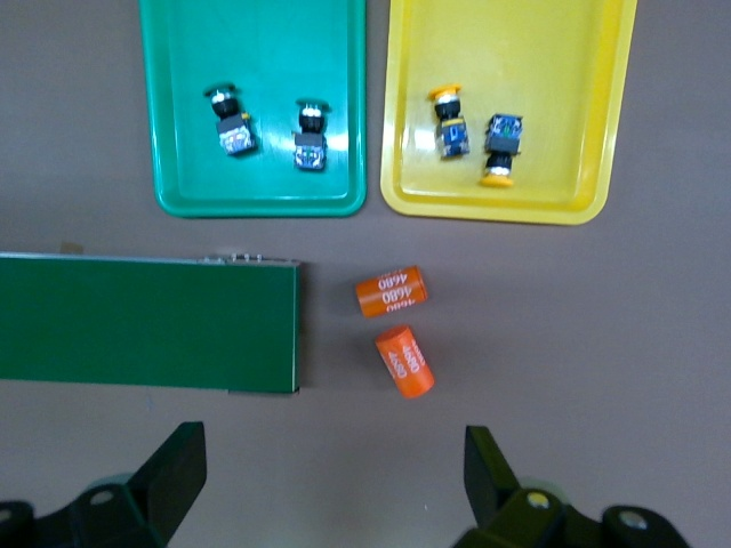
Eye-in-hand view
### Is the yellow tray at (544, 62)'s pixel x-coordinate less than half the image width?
No

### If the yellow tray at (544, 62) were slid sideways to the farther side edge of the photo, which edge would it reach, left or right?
Left

